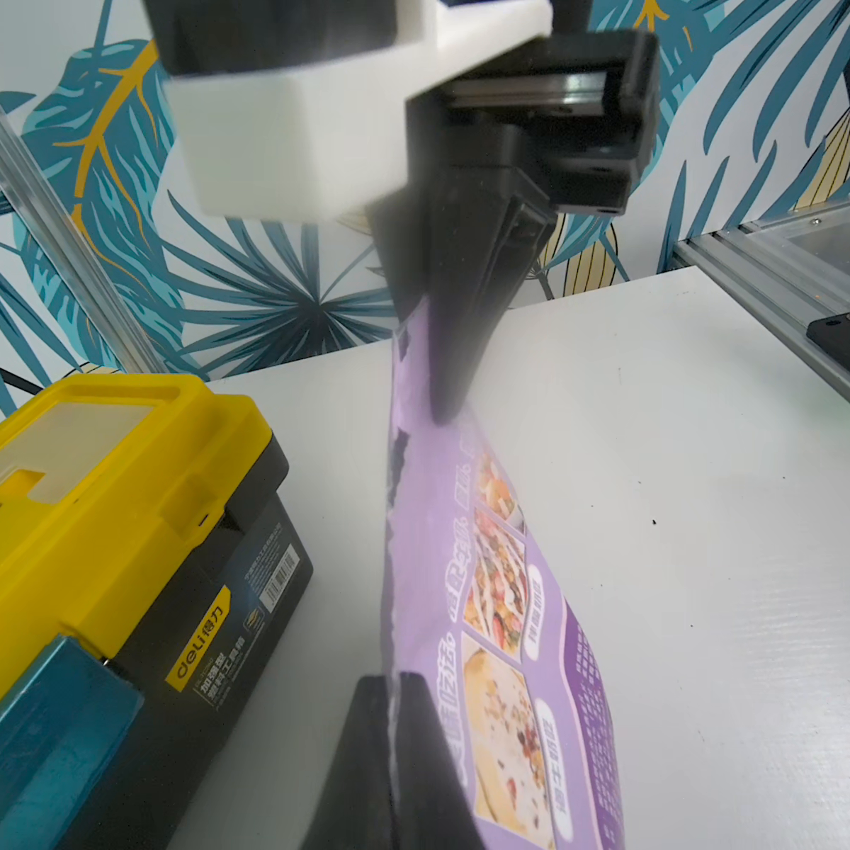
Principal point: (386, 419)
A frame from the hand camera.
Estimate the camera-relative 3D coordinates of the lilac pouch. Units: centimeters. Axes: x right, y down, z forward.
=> (2.5, 5.1, 13.3)
